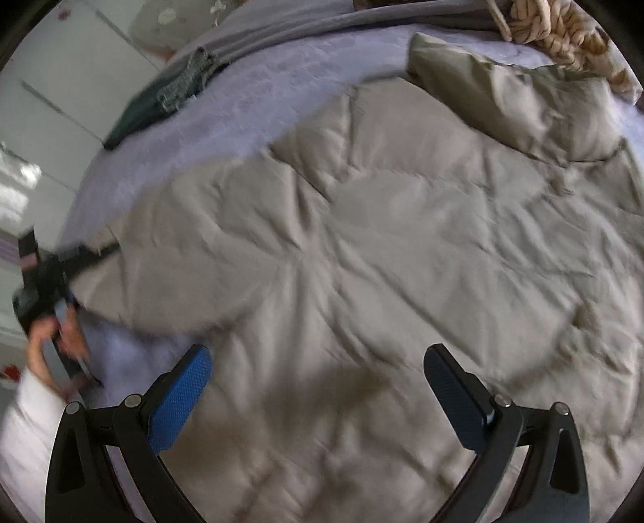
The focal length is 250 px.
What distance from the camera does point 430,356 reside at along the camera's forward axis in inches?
3.62

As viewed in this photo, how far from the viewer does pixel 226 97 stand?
250 millimetres

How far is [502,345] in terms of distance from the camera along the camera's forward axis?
3.46 inches

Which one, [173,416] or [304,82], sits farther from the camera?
[304,82]

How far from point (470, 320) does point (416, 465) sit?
0.241ft

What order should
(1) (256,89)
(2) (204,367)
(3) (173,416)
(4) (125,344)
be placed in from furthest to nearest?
(1) (256,89), (4) (125,344), (2) (204,367), (3) (173,416)

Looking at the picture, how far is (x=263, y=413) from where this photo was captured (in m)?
0.107

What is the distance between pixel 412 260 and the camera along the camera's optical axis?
11.4cm

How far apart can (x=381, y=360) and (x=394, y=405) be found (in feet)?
0.071

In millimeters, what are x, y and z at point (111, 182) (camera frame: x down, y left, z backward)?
(-142, 359, -303)

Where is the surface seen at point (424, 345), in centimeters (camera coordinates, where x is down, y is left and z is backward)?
(3.7, -4.6, -10.1)

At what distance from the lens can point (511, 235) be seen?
0.346ft

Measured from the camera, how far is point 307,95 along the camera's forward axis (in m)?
0.202

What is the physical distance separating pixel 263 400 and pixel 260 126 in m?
0.216

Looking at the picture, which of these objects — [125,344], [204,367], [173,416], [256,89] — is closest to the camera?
[173,416]

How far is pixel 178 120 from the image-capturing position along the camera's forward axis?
27.2 centimetres

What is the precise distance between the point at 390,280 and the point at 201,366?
0.311 feet

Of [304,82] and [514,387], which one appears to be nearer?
[514,387]

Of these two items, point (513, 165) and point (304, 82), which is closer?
point (513, 165)

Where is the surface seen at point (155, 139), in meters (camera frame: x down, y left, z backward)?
(-0.184, 0.242, -0.279)

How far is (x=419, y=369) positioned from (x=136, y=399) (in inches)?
4.49

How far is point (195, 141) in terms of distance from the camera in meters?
0.229

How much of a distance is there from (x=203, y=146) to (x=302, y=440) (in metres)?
0.261
